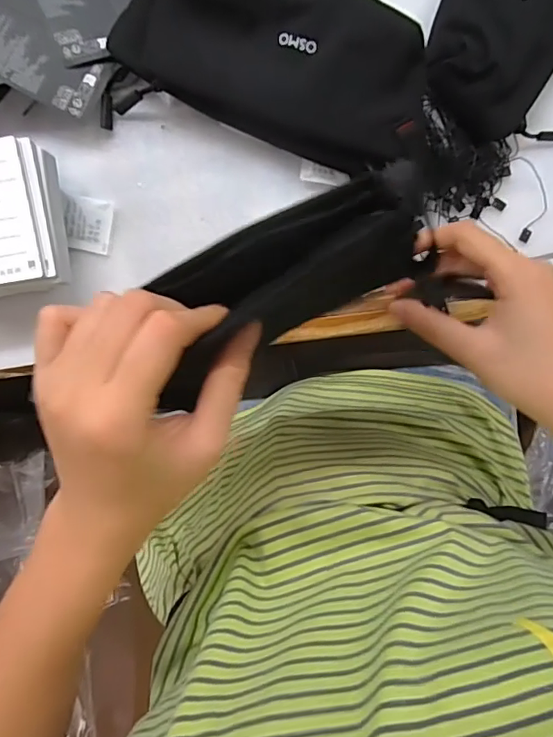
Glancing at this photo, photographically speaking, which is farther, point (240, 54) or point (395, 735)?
point (240, 54)

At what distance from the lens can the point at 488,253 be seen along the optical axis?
253 millimetres

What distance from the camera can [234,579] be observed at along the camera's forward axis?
0.30 metres

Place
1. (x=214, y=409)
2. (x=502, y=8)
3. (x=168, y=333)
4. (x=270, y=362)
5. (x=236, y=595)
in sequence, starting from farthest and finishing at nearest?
(x=270, y=362) → (x=502, y=8) → (x=236, y=595) → (x=214, y=409) → (x=168, y=333)

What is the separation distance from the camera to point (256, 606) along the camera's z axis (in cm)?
29.0

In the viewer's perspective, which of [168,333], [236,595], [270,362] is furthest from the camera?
[270,362]

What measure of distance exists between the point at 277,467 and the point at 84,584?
0.14m

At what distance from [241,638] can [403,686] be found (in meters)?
0.09

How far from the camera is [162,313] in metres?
0.20

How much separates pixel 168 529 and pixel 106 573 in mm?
157

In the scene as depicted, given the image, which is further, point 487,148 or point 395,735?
point 487,148

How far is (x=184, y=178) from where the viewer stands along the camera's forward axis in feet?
1.24

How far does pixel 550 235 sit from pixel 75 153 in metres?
0.38

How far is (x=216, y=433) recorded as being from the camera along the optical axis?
0.745 ft

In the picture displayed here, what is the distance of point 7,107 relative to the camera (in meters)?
0.38

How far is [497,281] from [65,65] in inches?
12.97

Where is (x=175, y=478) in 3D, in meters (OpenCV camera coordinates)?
(-0.044, 0.048, 0.227)

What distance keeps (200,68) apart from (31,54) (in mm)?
118

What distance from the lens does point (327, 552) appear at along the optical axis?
30.5cm

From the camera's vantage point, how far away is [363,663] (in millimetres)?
234

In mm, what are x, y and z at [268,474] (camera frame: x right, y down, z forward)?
(-5, 73, 350)

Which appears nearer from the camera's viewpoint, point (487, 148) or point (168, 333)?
point (168, 333)

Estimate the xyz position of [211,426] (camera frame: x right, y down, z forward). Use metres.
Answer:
(-0.028, 0.025, 0.226)
